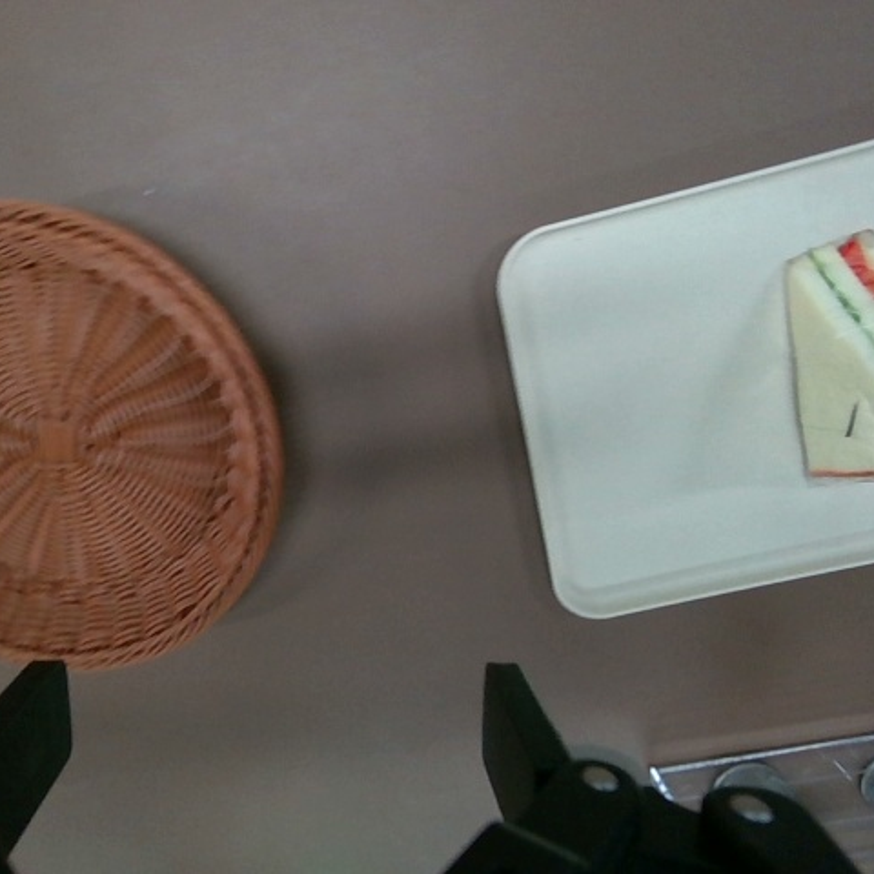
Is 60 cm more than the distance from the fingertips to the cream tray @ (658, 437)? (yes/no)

yes

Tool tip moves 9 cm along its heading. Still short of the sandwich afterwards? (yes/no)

yes

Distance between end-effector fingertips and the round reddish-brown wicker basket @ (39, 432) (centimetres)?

34.8 cm

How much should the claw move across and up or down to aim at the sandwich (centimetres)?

29.9 cm right, then 5.9 cm up

